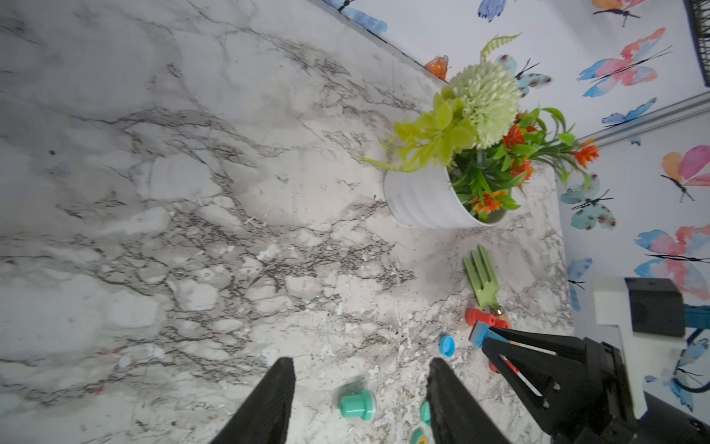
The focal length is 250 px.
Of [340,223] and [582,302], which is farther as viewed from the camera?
[582,302]

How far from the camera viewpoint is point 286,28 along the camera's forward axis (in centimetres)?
29.5

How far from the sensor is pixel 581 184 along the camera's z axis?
69.3cm

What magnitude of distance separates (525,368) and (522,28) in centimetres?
44.9

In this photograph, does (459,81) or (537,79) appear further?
(537,79)

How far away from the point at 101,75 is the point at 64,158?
6.9cm

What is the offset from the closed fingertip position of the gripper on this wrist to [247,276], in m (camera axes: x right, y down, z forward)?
(-0.105, -0.006, 0.140)

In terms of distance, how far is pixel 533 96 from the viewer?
1.714ft

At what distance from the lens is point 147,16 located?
221mm

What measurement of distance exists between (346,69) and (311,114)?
3.63 inches

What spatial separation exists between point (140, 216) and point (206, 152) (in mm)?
73

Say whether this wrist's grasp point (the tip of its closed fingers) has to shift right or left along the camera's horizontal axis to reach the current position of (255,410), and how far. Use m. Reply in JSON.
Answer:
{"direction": "left", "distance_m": 0.028}

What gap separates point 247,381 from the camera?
223 millimetres

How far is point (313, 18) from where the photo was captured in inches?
12.54

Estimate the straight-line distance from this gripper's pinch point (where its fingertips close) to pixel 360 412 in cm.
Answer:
20.9

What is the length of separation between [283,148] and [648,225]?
827 mm

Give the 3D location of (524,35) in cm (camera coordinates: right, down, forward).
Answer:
(26.4, -28.5, 39.7)

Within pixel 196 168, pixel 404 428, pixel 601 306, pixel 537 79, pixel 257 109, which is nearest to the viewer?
pixel 601 306

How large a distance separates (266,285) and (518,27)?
1.642 feet

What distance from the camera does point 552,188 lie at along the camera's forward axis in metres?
0.66

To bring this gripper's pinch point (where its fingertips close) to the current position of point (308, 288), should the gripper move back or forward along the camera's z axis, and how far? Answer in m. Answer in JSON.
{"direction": "forward", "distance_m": 0.170}

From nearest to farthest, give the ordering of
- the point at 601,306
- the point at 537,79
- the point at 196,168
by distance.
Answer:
the point at 601,306 → the point at 196,168 → the point at 537,79

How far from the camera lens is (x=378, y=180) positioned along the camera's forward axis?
339 millimetres

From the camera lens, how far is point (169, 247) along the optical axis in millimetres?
207

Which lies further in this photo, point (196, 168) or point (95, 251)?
point (196, 168)

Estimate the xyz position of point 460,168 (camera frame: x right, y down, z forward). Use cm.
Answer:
(10.3, -5.5, 25.2)

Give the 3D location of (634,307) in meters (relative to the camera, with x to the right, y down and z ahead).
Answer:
(0.184, 0.050, 0.165)
